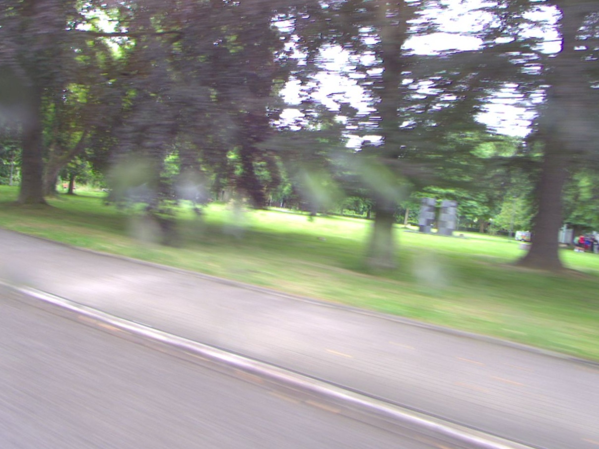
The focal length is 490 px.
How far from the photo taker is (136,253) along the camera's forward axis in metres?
9.87

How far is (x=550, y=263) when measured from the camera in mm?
16554

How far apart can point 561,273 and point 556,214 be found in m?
1.85

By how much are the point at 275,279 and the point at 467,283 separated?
547cm

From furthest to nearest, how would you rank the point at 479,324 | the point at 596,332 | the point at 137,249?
the point at 137,249, the point at 596,332, the point at 479,324

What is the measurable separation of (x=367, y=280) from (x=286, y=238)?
8.91 m

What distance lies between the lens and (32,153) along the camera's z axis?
46.6 ft

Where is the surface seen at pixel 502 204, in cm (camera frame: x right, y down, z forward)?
(716, -70, 1811)

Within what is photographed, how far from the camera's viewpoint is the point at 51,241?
1069 cm

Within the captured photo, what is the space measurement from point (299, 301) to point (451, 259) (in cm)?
1093

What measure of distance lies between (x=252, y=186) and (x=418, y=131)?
9.04 meters

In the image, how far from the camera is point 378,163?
30.6ft

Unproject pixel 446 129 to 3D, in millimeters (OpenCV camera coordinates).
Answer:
(2855, -1796, 9879)

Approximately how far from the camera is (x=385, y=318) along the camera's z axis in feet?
23.9

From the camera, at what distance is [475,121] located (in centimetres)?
991

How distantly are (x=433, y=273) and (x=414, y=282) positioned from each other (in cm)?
276

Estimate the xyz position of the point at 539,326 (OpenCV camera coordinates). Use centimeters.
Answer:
(339, 140, 734)

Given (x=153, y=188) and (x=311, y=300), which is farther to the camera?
(x=153, y=188)

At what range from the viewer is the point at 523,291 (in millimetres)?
11914

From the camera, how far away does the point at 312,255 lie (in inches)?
539

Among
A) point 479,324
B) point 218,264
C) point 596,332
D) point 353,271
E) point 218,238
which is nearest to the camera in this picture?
point 479,324

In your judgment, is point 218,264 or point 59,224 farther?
point 59,224

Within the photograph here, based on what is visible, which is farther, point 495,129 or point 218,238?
point 218,238
